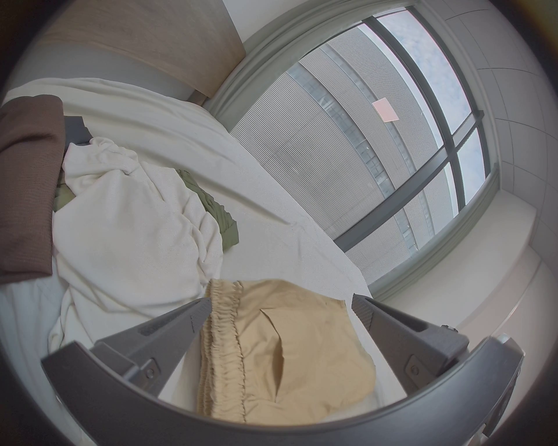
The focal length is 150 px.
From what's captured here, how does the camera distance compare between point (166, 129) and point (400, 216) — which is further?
point (400, 216)

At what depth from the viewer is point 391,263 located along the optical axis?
148.4 cm

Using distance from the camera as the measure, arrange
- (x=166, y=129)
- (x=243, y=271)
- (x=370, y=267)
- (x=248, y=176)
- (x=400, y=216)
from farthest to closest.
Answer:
(x=370, y=267)
(x=400, y=216)
(x=248, y=176)
(x=166, y=129)
(x=243, y=271)

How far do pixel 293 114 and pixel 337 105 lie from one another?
343 millimetres

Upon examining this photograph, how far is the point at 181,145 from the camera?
1.019 ft

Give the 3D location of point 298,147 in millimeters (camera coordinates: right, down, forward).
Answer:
(140, -567, 1033)

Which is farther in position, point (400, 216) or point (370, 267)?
point (370, 267)

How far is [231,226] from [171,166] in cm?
16.8

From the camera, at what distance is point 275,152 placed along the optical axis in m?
1.051

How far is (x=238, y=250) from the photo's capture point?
0.262 metres

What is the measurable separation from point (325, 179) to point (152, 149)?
3.695 feet

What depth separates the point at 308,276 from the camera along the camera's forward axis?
409 millimetres

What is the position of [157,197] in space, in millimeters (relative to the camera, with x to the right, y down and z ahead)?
(-138, -30, 141)

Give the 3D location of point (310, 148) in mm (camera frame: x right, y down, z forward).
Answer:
(234, -560, 1035)

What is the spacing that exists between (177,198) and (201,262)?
0.332 ft

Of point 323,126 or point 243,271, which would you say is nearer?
point 243,271

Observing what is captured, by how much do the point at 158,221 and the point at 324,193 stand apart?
47.25 inches

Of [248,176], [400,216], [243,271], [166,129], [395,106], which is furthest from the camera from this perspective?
[400,216]

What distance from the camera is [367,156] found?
104.7cm

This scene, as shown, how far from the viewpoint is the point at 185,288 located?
0.116 metres

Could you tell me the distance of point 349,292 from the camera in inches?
24.54

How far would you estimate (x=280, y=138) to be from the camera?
100.6 cm

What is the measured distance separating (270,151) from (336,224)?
84.4cm
